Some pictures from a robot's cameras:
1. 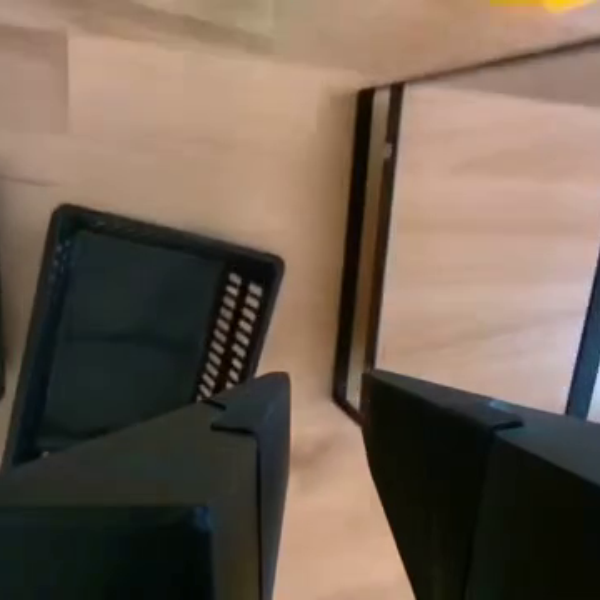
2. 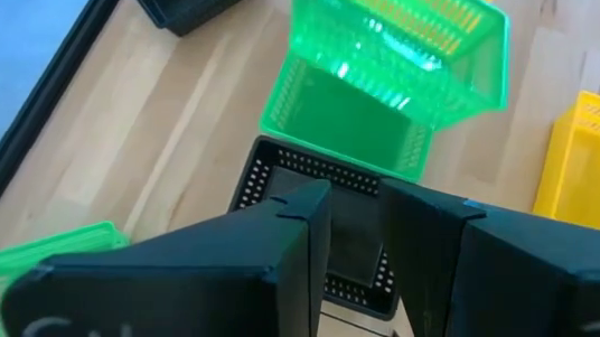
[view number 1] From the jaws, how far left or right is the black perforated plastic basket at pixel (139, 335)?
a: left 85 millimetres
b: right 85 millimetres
a
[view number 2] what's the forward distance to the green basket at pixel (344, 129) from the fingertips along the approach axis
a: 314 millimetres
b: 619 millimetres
a
